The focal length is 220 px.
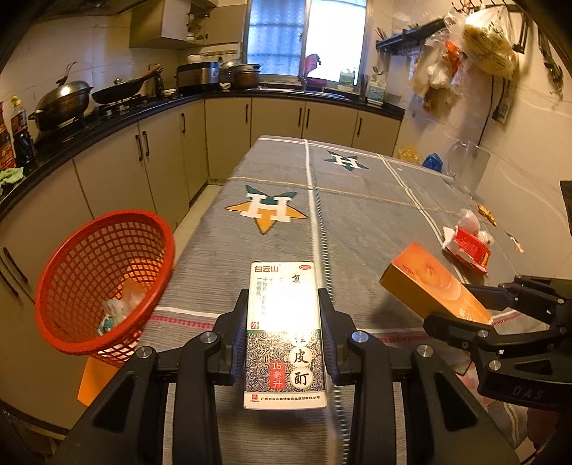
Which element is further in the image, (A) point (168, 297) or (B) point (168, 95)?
(B) point (168, 95)

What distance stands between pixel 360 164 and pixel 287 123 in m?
1.120

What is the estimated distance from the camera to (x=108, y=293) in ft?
0.856

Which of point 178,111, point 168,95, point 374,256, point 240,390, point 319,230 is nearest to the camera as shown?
point 240,390

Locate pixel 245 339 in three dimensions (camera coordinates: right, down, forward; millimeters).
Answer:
(-18, 46, 90)

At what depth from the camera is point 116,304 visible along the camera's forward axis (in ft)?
0.764

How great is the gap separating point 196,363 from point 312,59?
1890 millimetres

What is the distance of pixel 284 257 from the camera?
0.221m

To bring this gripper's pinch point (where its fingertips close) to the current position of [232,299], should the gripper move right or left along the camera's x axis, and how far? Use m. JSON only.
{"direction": "left", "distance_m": 0.043}

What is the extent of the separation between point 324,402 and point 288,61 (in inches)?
90.51

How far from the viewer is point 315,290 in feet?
0.354

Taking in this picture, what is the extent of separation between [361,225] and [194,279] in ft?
0.709

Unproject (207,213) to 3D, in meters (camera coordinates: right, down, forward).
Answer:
(-0.095, -0.030, 0.260)

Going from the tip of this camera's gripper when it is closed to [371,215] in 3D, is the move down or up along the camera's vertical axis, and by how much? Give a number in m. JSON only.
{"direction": "up", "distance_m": 0.068}

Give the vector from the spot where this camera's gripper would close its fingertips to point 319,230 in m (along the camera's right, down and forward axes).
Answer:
(0.042, -0.043, 0.129)

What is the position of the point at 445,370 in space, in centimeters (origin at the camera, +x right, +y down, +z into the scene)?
(5.7, 4.7, 5.1)

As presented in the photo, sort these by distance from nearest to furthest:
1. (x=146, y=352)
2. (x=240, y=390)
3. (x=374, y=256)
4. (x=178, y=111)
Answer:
(x=146, y=352)
(x=240, y=390)
(x=374, y=256)
(x=178, y=111)

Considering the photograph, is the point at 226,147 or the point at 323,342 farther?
the point at 226,147

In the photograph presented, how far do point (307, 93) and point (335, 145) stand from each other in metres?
1.140

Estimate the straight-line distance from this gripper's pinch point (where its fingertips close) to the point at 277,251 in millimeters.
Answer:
98

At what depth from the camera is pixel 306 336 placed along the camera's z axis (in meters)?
0.092

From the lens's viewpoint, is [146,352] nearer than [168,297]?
Yes

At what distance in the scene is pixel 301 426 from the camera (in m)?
0.103

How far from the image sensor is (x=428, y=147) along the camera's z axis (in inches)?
37.31

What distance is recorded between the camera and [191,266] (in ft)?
0.640

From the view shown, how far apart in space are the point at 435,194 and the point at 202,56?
174.3cm

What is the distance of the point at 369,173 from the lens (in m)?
0.427
